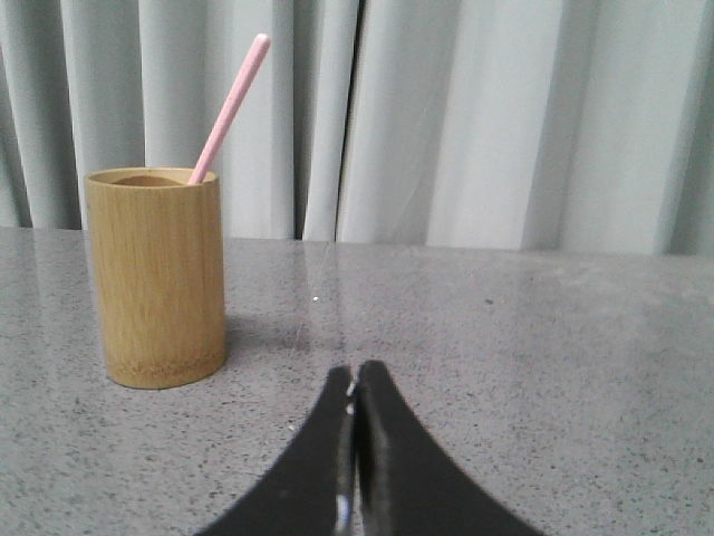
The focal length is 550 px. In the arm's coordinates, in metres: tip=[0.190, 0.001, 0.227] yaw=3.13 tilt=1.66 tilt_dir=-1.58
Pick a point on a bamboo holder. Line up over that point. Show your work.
Bamboo holder: at (154, 226)
Spot straight below the gripper: below the picture
Offset right in the picture ≈ -0.119 m
Offset up in the picture ≈ 0.202 m
Picture right, in the arm's axes = (cos(yaw), sin(yaw)) = (cos(3.13), sin(3.13)) = (-1.000, 0.012)
Picture up, in the arm's axes = (-sin(yaw), cos(yaw)) = (-0.012, -1.000)
Move = offset right * picture right + offset up * picture up = -0.119 * (-1.000, 0.012) + 0.202 * (-0.012, -1.000) = (0.117, -0.203) m
Goal = tip + move = (0.190, 0.001) + (0.117, -0.203) = (0.307, -0.202) m
Length of the move = sqrt(0.117^2 + (-0.203)^2) = 0.234 m
Lined up before the move (within 0.02 m)? 0.234 >= 0.02, so no
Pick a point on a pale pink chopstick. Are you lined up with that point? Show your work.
Pale pink chopstick: at (261, 44)
Spot straight below the gripper: below the picture
Offset right in the picture ≈ -0.053 m
Offset up in the picture ≈ 0.206 m
Picture right, in the arm's axes = (cos(yaw), sin(yaw)) = (cos(3.13), sin(3.13)) = (-1.000, 0.012)
Picture up, in the arm's axes = (-sin(yaw), cos(yaw)) = (-0.012, -1.000)
Move = offset right * picture right + offset up * picture up = -0.053 * (-1.000, 0.012) + 0.206 * (-0.012, -1.000) = (0.051, -0.207) m
Goal = tip + move = (0.190, 0.001) + (0.051, -0.207) = (0.241, -0.206) m
Length of the move = sqrt(0.051^2 + (-0.207)^2) = 0.213 m
Lined up (within 0.02 m)? 0.213 >= 0.02, so no
